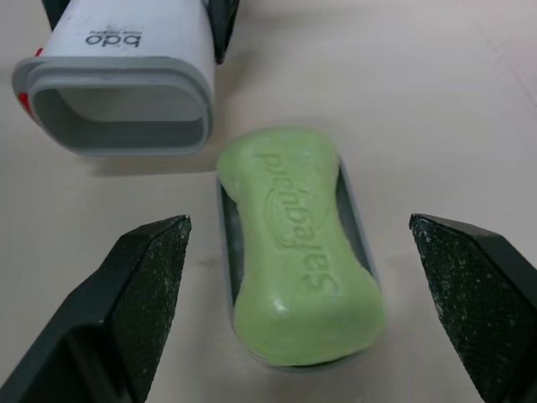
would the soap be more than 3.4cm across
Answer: yes
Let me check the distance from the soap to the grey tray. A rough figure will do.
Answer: 4cm
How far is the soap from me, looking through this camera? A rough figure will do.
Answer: 10cm
